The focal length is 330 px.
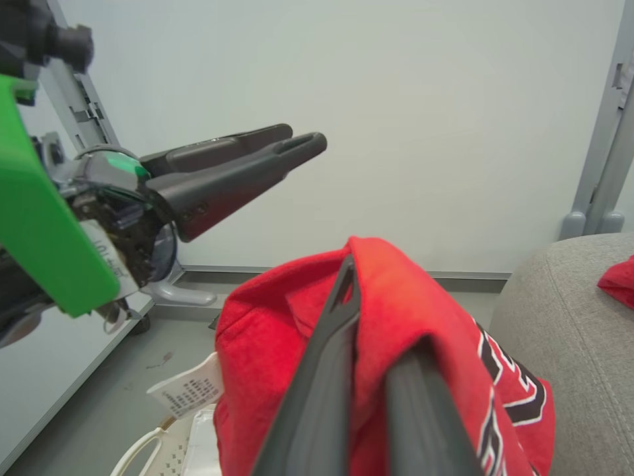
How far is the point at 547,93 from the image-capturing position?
478 mm

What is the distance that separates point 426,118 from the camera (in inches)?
21.67

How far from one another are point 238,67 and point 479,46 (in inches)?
16.12

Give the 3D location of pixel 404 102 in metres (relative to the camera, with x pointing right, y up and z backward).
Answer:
(0.153, 0.237, -0.548)

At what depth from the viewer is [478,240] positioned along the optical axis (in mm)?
649

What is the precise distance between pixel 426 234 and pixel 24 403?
2.519 ft

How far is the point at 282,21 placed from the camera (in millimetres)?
531

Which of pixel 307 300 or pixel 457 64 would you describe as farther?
pixel 457 64

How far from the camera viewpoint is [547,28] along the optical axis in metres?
0.43

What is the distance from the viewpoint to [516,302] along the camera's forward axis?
35.6 cm

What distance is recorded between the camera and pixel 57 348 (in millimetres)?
601

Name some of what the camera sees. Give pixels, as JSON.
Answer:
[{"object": "cloth", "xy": [277, 343]}]

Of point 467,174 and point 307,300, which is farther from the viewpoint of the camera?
point 467,174

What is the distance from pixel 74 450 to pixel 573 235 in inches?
40.06

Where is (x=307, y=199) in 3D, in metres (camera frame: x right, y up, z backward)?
(-0.018, 0.083, -0.704)

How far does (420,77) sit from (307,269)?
1.678ft

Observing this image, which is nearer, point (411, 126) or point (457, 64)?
point (457, 64)

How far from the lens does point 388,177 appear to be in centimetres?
62.9
